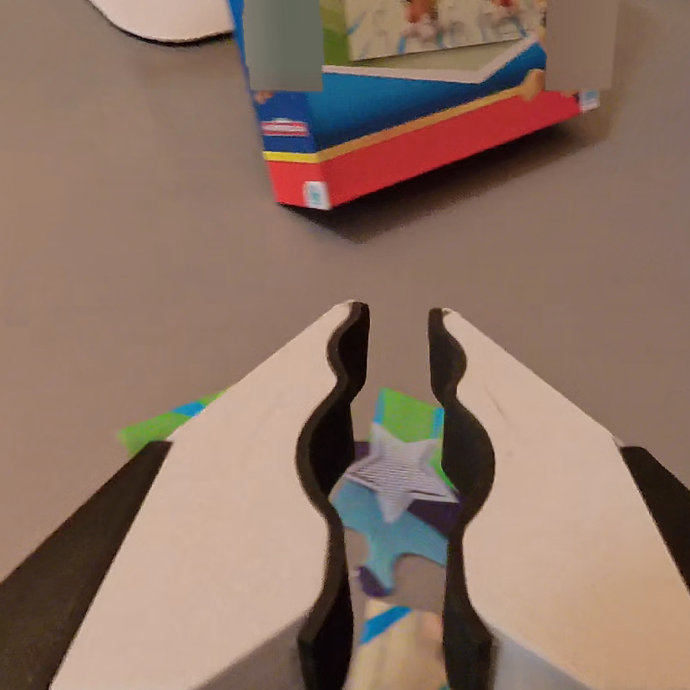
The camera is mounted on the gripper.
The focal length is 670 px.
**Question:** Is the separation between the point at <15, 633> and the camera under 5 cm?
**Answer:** no

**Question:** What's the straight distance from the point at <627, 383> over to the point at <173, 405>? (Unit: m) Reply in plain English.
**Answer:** The distance of the point at <627, 383> from the point at <173, 405> is about 0.181 m.

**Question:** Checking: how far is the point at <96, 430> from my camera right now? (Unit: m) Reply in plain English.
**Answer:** The point at <96, 430> has a depth from the camera of 0.224 m.

